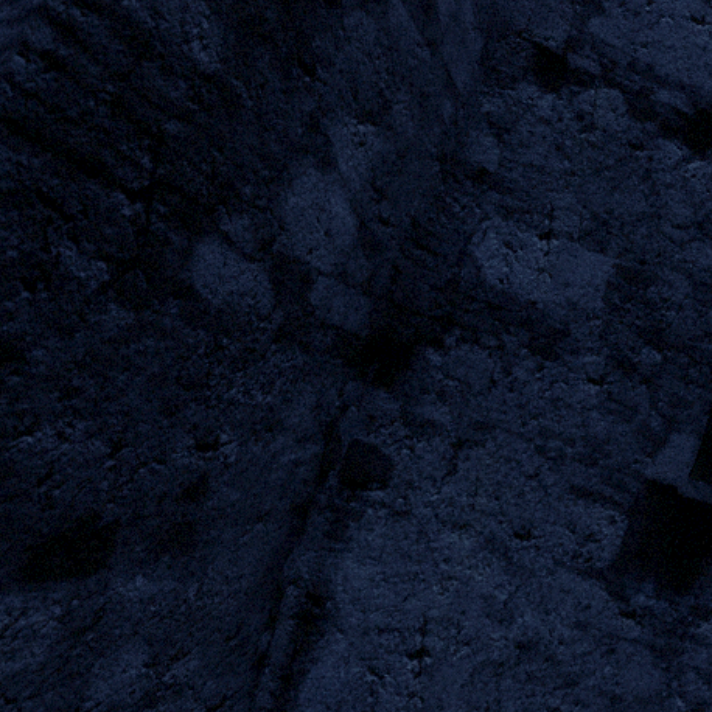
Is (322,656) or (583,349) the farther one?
(583,349)

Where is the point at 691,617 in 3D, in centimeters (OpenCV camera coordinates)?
(145, 113, 208)

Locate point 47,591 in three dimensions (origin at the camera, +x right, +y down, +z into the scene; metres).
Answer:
(-0.66, 0.50, 1.11)

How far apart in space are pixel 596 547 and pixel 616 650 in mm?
431

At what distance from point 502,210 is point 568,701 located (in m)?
2.05

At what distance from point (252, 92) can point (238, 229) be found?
1.08 feet

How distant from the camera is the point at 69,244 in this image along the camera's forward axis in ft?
3.15

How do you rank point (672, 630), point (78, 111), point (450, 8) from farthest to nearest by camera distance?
point (672, 630), point (450, 8), point (78, 111)

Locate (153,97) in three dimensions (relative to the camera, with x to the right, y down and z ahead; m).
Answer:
(-0.41, -0.52, 1.02)

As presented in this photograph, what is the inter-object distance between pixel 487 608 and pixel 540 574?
0.26m

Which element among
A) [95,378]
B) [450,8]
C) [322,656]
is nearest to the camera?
[95,378]

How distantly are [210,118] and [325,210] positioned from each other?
47cm

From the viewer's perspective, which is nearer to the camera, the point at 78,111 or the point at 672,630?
the point at 78,111

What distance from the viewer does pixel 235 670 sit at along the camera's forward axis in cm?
172

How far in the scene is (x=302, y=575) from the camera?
1.92 metres

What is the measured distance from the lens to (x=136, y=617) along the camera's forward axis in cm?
132

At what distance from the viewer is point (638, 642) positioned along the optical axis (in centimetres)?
205

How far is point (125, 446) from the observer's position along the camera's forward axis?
45.7 inches

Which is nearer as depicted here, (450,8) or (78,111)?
(78,111)

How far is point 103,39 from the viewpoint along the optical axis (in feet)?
3.03

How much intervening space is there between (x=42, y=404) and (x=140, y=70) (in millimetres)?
677

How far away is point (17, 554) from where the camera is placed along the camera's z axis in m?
1.04

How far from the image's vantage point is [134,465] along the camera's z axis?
3.91 ft
